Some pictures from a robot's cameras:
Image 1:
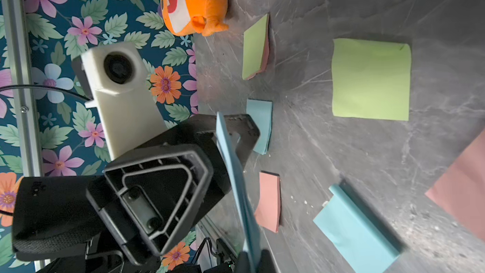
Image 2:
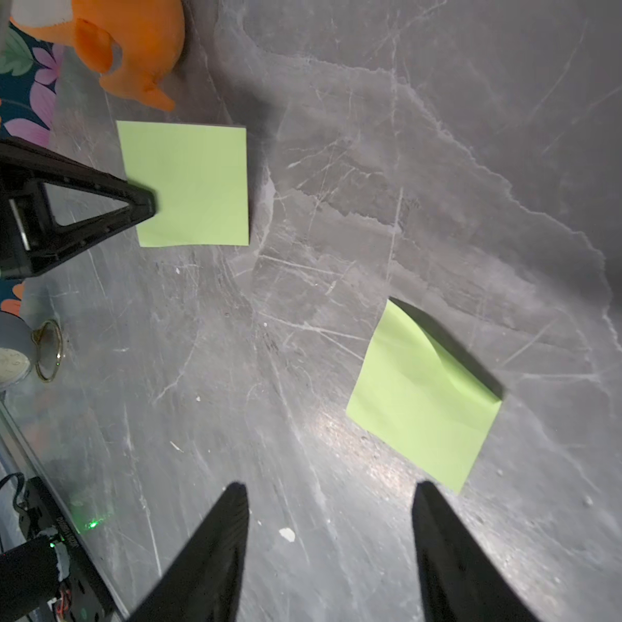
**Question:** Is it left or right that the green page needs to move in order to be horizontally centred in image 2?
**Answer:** right

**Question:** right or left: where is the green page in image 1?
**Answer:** right

